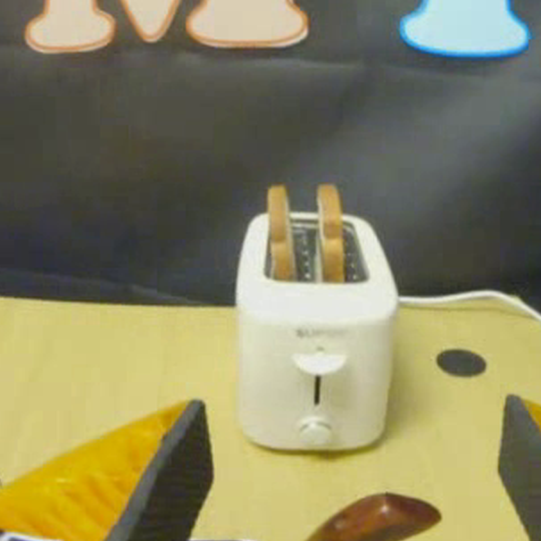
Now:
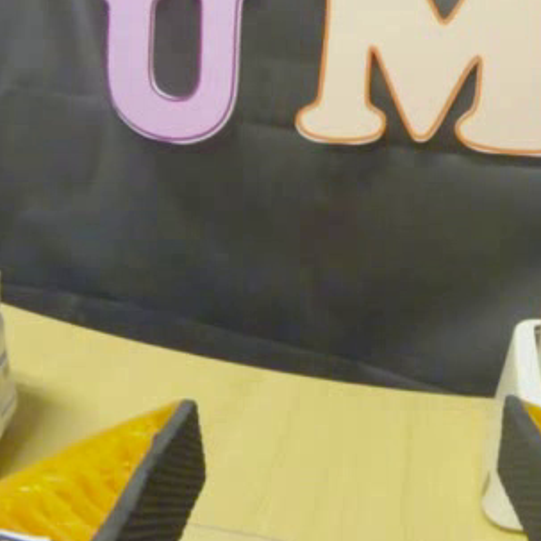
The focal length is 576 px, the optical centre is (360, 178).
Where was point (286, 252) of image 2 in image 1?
[31, 176]
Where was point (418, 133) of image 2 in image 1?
[148, 32]
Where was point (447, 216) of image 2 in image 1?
[182, 119]
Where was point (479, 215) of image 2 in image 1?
[215, 114]
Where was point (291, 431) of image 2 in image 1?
[46, 358]
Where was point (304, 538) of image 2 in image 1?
hidden
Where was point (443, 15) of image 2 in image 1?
out of view
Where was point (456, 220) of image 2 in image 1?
[191, 122]
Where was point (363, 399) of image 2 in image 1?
[119, 319]
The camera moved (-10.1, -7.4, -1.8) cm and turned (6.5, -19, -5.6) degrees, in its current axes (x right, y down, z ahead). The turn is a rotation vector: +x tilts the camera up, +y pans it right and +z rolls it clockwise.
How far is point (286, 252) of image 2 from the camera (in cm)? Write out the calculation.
Same point in image 1: (31, 176)
Lens distortion: too large to triangulate
Depth by eye ≈ 86.2 cm
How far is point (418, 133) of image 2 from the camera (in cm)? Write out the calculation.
Same point in image 1: (148, 32)
Lens distortion: too large to triangulate
Depth by eye ≈ 80.1 cm
